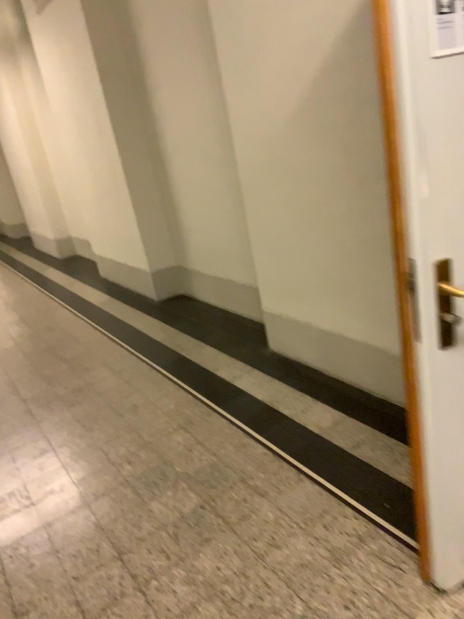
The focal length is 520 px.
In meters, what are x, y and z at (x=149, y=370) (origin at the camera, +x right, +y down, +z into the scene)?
(-0.55, 0.46, 3.54)

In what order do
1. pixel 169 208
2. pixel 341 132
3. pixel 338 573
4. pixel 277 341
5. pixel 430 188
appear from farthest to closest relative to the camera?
pixel 169 208, pixel 277 341, pixel 341 132, pixel 338 573, pixel 430 188

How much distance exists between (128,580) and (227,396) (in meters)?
1.26

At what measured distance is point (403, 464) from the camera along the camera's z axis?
2176 mm

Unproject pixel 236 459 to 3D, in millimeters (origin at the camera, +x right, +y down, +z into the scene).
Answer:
(28, 736, 2432)

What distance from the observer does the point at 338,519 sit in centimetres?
197

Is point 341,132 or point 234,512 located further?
point 341,132

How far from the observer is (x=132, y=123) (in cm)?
451

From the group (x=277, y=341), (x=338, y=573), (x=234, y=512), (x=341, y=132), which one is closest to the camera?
(x=338, y=573)

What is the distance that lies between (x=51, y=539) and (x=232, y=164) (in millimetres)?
2479

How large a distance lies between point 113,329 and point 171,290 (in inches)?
30.3

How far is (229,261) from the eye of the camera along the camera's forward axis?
13.1ft

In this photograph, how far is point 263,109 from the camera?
2.67m

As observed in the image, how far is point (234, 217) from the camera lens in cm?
372

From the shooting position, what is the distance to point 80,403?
3.26 metres

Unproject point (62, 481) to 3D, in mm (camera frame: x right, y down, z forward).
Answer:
(-822, 873, 2531)

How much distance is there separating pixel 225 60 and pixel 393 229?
195 cm

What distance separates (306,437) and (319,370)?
65 centimetres

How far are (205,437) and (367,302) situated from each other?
1.06 metres

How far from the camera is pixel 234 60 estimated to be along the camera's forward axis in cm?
273

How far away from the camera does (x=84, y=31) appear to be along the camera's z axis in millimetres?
4180

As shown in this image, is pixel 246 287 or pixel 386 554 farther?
pixel 246 287

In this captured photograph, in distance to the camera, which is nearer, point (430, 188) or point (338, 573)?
point (430, 188)
